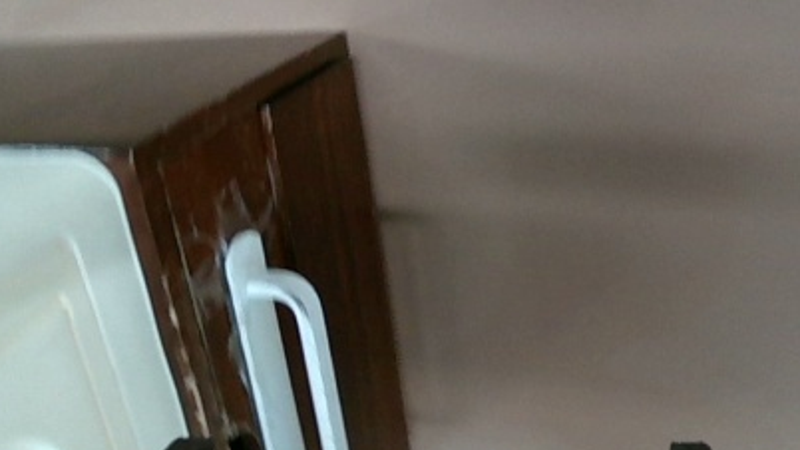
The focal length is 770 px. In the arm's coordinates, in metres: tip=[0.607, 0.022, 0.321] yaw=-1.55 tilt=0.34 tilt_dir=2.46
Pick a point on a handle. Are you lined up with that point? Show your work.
Handle: pixel (255, 285)
Spot straight below the gripper: (591, 37)
Gap right in the image: about -0.139 m
Gap up in the image: about -0.084 m
Image right, in the arm's axes = (cos(yaw), sin(yaw)) = (cos(-1.55), sin(-1.55)) = (0.021, -1.000)
Image up, in the arm's axes = (-sin(yaw), cos(yaw)) = (1.000, 0.021)
Move = gap right * image right + gap up * image up = -0.139 * (0.021, -1.000) + (-0.084) * (1.000, 0.021) = (-0.087, 0.137) m
Target = tip + move = (0.607, 0.022) + (-0.087, 0.137) = (0.520, 0.159) m
Distance to move = sqrt((-0.087)^2 + 0.137^2) = 0.162 m
Lined up (within 0.02 m)? 0.162 >= 0.02, so no
